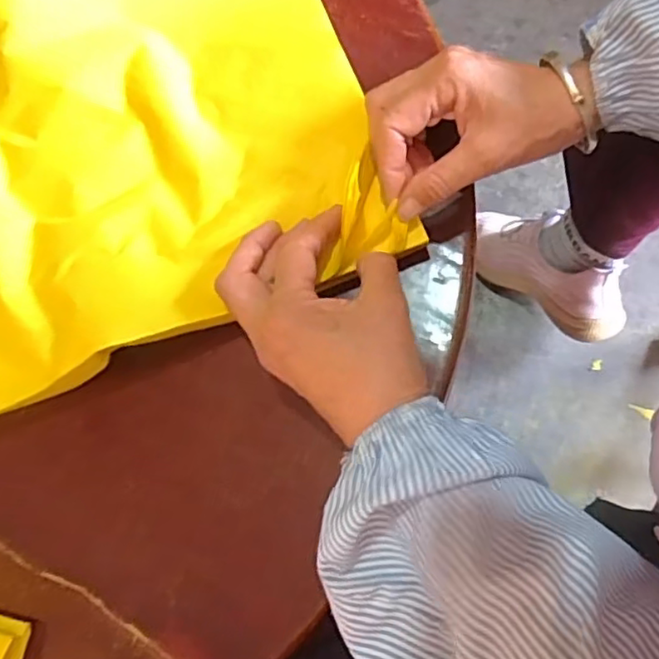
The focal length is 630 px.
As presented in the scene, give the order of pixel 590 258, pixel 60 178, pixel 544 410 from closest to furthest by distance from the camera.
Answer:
pixel 60 178
pixel 590 258
pixel 544 410

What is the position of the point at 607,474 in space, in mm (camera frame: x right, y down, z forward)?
(379, 198, 822)

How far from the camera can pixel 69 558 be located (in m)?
0.41

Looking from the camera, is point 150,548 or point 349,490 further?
point 150,548

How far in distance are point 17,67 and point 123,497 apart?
27.8 cm

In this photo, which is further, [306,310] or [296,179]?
[296,179]

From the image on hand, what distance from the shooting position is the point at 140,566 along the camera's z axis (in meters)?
0.40

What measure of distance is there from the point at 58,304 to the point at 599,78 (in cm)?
33.3

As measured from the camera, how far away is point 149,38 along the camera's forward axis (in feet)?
1.41

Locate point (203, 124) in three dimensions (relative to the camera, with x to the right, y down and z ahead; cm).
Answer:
(-7.8, -13.3, 41.8)

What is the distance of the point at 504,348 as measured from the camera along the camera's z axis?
87.3 centimetres

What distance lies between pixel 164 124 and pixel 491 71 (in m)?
0.21

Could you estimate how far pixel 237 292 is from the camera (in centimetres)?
36.2

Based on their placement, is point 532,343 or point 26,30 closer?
point 26,30

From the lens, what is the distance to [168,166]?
1.378 feet

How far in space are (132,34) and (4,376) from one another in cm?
22.7

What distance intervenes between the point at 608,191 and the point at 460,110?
0.32m

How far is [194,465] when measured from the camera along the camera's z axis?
1.346ft

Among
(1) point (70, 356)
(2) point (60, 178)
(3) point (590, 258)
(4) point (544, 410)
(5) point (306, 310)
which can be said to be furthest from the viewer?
(4) point (544, 410)

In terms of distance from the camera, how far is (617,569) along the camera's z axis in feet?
0.87

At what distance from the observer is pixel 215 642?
14.92 inches

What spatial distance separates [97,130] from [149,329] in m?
0.15

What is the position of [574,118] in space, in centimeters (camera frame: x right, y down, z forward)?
(13.7, -11.9, 32.9)
